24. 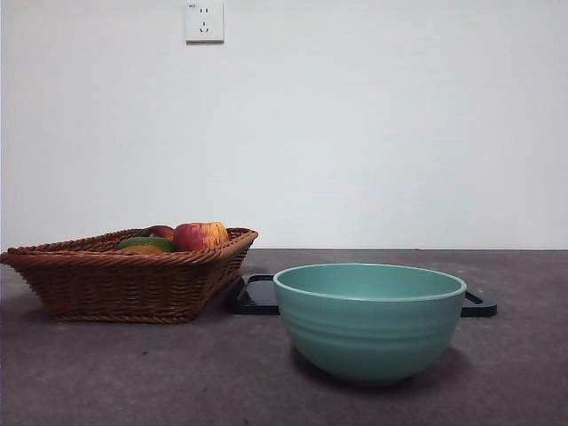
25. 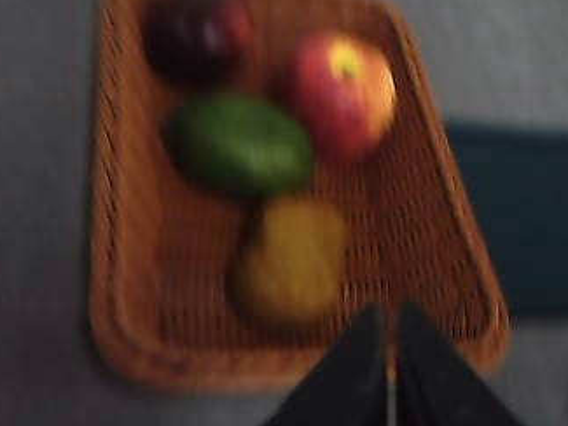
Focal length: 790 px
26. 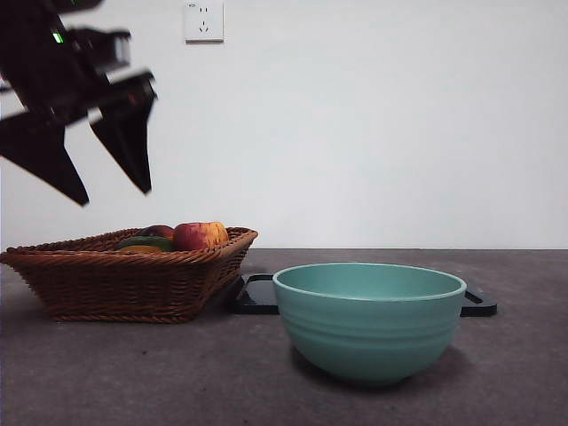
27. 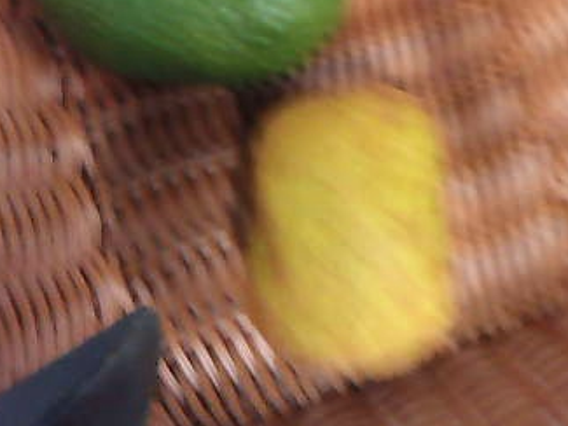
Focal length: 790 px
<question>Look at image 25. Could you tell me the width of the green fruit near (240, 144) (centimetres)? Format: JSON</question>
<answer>{"estimate_cm": 7.8}</answer>
